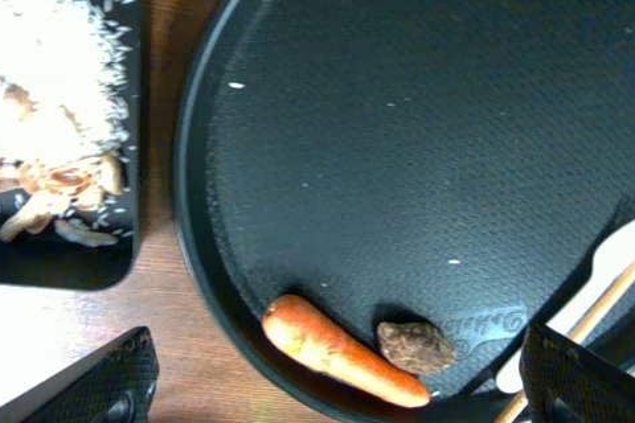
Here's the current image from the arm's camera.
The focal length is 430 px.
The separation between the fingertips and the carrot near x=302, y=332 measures 16.9 centimetres.
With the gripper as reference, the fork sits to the right.
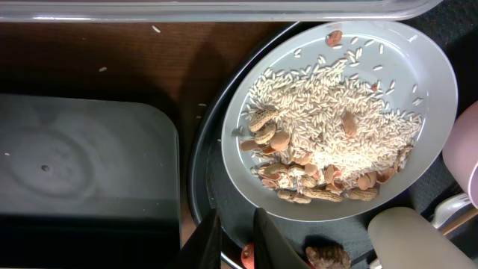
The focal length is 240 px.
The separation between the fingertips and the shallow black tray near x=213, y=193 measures 16.0 centimetres.
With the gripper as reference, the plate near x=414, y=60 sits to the right.
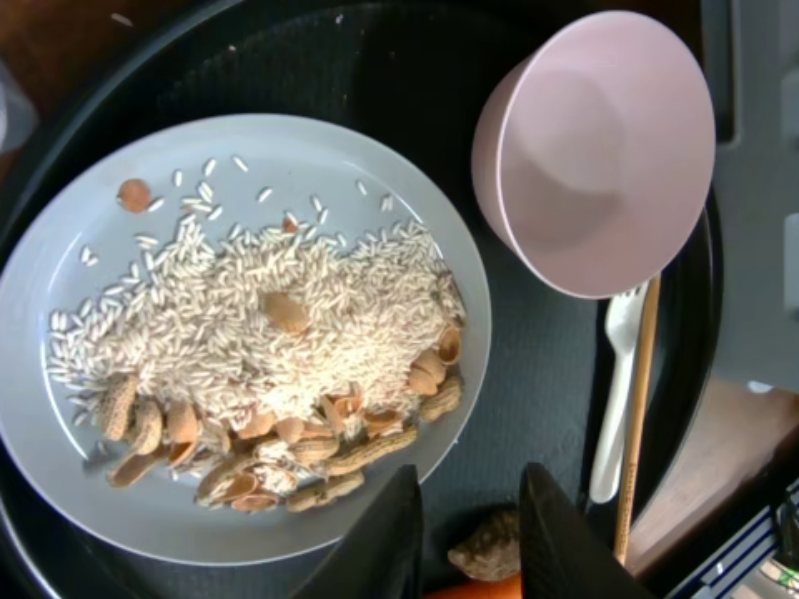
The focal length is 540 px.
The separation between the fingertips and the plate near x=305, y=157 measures 16.3 centimetres.
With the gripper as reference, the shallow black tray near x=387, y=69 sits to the left.
